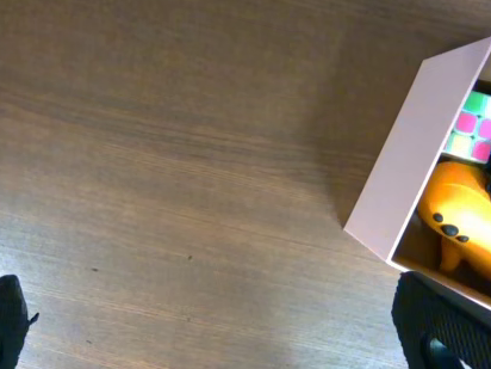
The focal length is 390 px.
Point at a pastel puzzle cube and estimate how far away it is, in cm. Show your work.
Location: (477, 125)
Edge pixels: (464, 159), (487, 96)
Apparent size = √((487 - 464)² + (159 - 96)²) = 67 px
Actual size ≈ 5.7 cm
Depth = focal length × actual size / apparent size = 390 × 5.7 / 67 = 33.2 cm
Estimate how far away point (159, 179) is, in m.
0.395
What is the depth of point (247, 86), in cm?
38.8
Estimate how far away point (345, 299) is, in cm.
39.7
